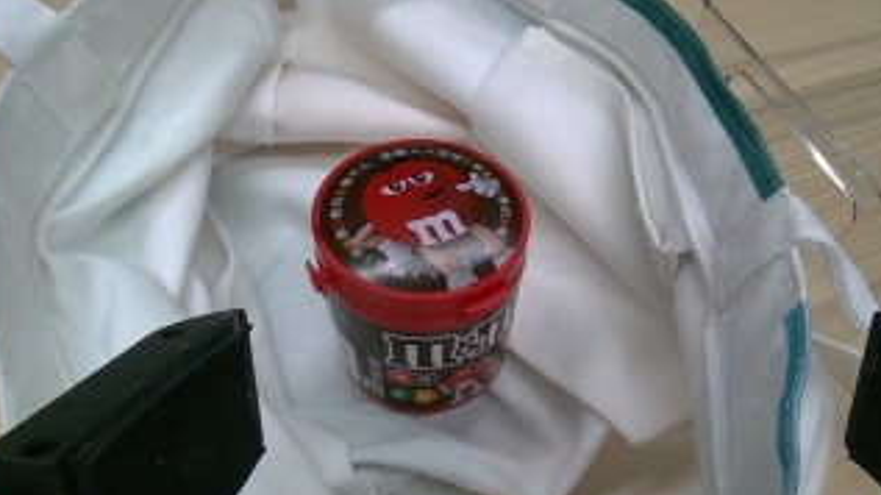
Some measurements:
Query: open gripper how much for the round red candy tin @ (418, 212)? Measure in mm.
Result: 57 mm
